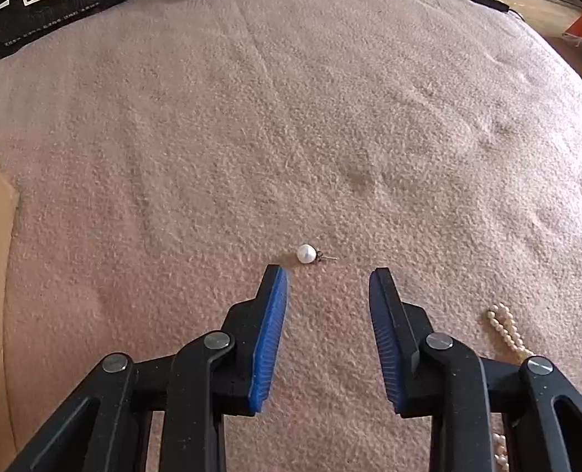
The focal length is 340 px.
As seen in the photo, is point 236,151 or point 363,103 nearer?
point 236,151

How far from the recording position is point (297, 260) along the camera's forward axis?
0.539 feet

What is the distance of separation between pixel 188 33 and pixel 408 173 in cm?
20.0

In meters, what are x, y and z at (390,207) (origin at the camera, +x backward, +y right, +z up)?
(-0.181, 0.054, 0.015)

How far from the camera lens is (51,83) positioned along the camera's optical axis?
198mm

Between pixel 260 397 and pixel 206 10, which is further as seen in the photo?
pixel 206 10

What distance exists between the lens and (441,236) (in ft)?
0.577

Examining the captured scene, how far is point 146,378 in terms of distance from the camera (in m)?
0.075

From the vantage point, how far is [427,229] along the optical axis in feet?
0.580

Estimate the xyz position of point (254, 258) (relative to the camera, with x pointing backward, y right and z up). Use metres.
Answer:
(-0.162, -0.017, -0.011)

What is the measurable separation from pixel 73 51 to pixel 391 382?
0.312 m

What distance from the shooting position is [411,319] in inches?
3.43

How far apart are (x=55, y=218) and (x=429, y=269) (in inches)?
8.07

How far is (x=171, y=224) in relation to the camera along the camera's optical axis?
165 mm

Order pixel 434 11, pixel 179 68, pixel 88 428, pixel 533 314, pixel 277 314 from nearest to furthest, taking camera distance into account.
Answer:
1. pixel 88 428
2. pixel 277 314
3. pixel 533 314
4. pixel 179 68
5. pixel 434 11

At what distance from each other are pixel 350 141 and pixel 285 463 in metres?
0.177

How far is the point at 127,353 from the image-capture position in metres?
0.137

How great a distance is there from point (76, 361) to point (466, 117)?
290 mm

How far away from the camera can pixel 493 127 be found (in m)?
0.222

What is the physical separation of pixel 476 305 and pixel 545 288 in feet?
0.196

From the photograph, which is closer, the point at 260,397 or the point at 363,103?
the point at 260,397

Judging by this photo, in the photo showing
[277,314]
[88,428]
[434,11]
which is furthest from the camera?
[434,11]

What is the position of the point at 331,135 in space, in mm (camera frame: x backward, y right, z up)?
(-197, 24, 60)
